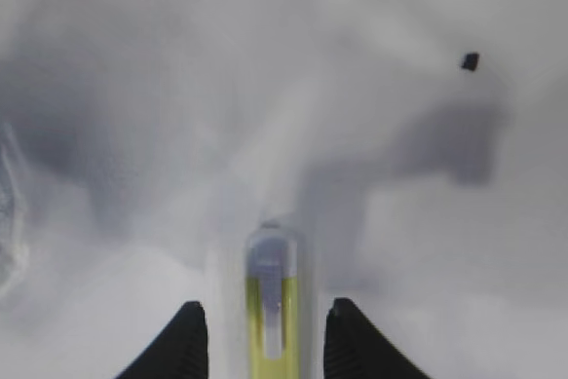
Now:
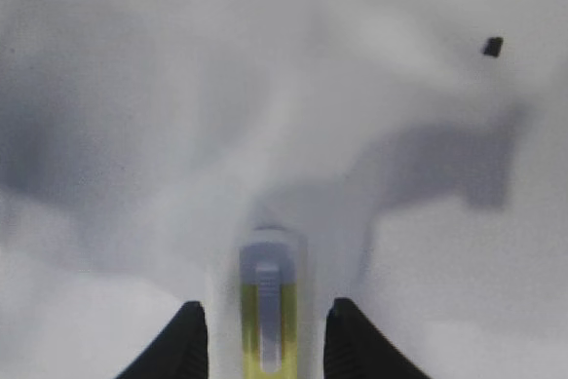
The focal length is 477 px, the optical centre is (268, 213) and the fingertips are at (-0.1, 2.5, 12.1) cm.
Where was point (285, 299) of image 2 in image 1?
[286, 292]
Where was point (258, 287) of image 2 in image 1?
[261, 280]
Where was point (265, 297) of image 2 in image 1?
[267, 289]
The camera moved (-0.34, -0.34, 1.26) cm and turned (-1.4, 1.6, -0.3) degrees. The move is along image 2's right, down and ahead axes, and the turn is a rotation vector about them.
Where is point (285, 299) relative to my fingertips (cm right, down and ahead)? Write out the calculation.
In image 1: (286, 292)
Lens distortion: small
Corrected for the turn = (286, 292) rotated by (1.4, -1.6, 0.3) degrees = (272, 280)
Parallax in y = 280 − 299 = -19 px
Pixels from centre = 280 − 213 = 67 px
Depth = (focal length × move down − pixels from centre × move ahead) ÷ parallax = (477 × (-0.34) − 67 × 1.26) ÷ (-19) = (-162.18 − 84.42) ÷ (-19) = -246.6 ÷ (-19) = 13.0 cm
Right of the camera = (x − centre x) × depth ÷ focal length = (285 − 268) × 13.0 ÷ 477 = 0.5 cm
Down from the camera = (y − centre y) × depth ÷ focal length = (299 − 213) × 13.0 ÷ 477 = 2.3 cm
Offset = (right, down, depth) − fingertips = (0.5, 2.3, 13.0) − (-0.1, 2.5, 12.1) = (0.6, -0.2, 0.9) cm
Between the fingers? maybe
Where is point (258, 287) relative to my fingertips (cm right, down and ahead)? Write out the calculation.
In image 1: (261, 280)
Lens distortion: small
Corrected for the turn = (261, 280) rotated by (1.4, -1.6, 0.3) degrees = (247, 268)
Parallax in y = 268 − 287 = -19 px
Pixels from centre = 268 − 213 = 55 px
Depth = (focal length × move down − pixels from centre × move ahead) ÷ parallax = (477 × (-0.34) − 55 × 1.26) ÷ (-19) = (-162.18 − 69.3) ÷ (-19) = -231.48 ÷ (-19) = 12.2 cm
Right of the camera = (x − centre x) × depth ÷ focal length = (258 − 268) × 12.2 ÷ 477 = -0.3 cm
Down from the camera = (y − centre y) × depth ÷ focal length = (287 − 213) × 12.2 ÷ 477 = 1.9 cm
Offset = (right, down, depth) − fingertips = (-0.3, 1.9, 12.2) − (-0.1, 2.5, 12.1) = (-0.2, -0.6, 0.1) cm
Between the fingers? yes
